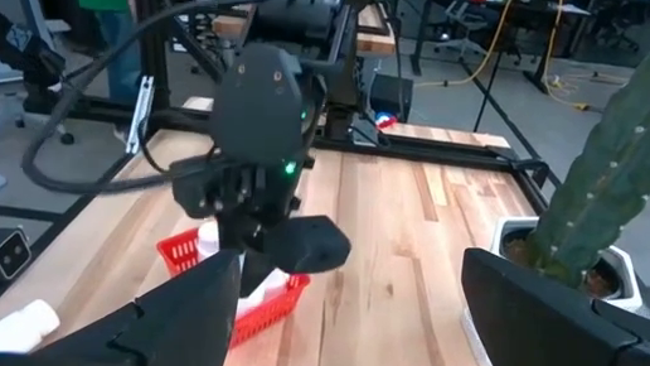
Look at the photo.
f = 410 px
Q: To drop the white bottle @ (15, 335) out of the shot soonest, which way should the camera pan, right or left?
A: right
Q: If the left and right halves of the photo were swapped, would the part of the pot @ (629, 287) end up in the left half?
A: yes
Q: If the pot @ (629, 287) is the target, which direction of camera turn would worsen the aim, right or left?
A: left
